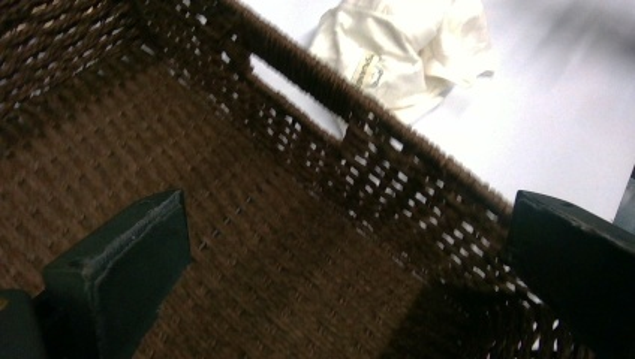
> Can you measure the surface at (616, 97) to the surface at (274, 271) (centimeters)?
43.0
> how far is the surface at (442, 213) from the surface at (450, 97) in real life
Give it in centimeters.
20.7
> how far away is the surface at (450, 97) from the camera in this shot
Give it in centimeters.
33.9
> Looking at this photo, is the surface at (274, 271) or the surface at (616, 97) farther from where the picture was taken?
surface at (616, 97)
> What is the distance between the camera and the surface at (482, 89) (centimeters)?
35.1
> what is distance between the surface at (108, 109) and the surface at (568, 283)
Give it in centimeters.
30.4
